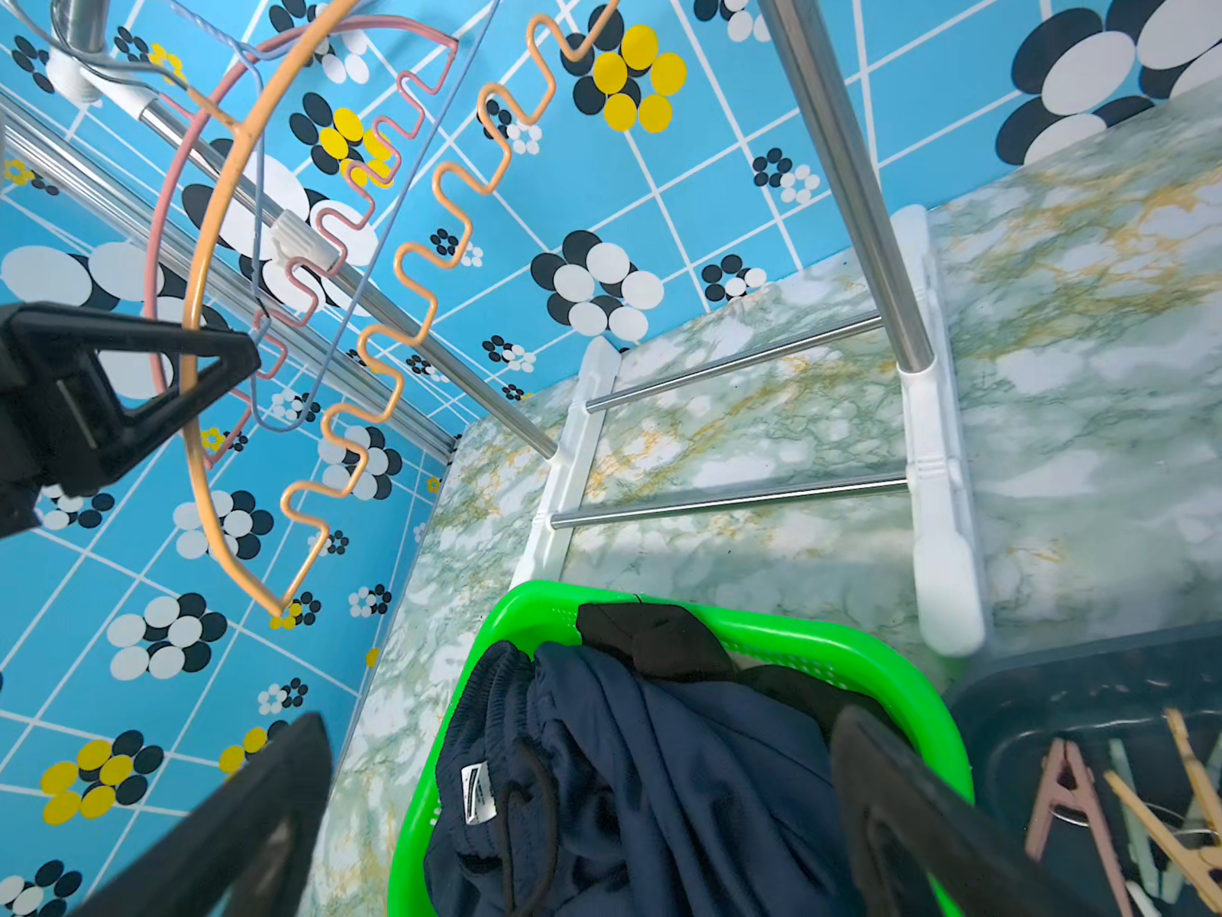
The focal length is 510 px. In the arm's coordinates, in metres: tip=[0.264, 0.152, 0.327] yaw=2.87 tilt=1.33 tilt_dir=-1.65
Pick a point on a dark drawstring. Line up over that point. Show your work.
Dark drawstring: pixel (514, 791)
Where the gripper would land: below the picture
Gap right in the picture ≈ -0.181 m
Gap up in the picture ≈ 0.055 m
Picture right, in the arm's axes = (cos(yaw), sin(yaw)) = (cos(2.87), sin(2.87)) = (-0.963, 0.268)
Picture up, in the arm's axes = (-sin(yaw), cos(yaw)) = (-0.268, -0.963)
Move = gap right × picture right + gap up × picture up = -0.181 × (-0.963, 0.268) + 0.055 × (-0.268, -0.963) = (0.160, -0.101) m
Goal = tip + move = (0.264, 0.152) + (0.160, -0.101) = (0.424, 0.051) m
Length of the move = √(0.160² + (-0.101)²) = 0.189 m
Lined up before the move (within 0.02 m)? 0.189 ≥ 0.02, so no
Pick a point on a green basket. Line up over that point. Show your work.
Green basket: pixel (534, 619)
Where the gripper would land: below the picture
Gap right in the picture ≈ -0.232 m
Gap up in the picture ≈ 0.208 m
Picture right, in the arm's axes = (cos(yaw), sin(yaw)) = (cos(2.87), sin(2.87)) = (-0.963, 0.268)
Picture up, in the arm's axes = (-sin(yaw), cos(yaw)) = (-0.268, -0.963)
Move = gap right × picture right + gap up × picture up = -0.232 × (-0.963, 0.268) + 0.208 × (-0.268, -0.963) = (0.168, -0.262) m
Goal = tip + move = (0.264, 0.152) + (0.168, -0.262) = (0.432, -0.110) m
Length of the move = √(0.168² + (-0.262)²) = 0.311 m
Lined up before the move (within 0.02 m)? 0.311 ≥ 0.02, so no
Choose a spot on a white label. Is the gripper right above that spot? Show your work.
White label: pixel (473, 775)
Where the gripper would land: below the picture
Gap right in the picture ≈ -0.214 m
Gap up in the picture ≈ 0.068 m
Picture right, in the arm's axes = (cos(yaw), sin(yaw)) = (cos(2.87), sin(2.87)) = (-0.963, 0.268)
Picture up, in the arm's axes = (-sin(yaw), cos(yaw)) = (-0.268, -0.963)
Move = gap right × picture right + gap up × picture up = -0.214 × (-0.963, 0.268) + 0.068 × (-0.268, -0.963) = (0.188, -0.123) m
Goal = tip + move = (0.264, 0.152) + (0.188, -0.123) = (0.452, 0.029) m
Length of the move = √(0.188² + (-0.123)²) = 0.225 m
Lined up (within 0.02 m)? 0.225 ≥ 0.02, so no
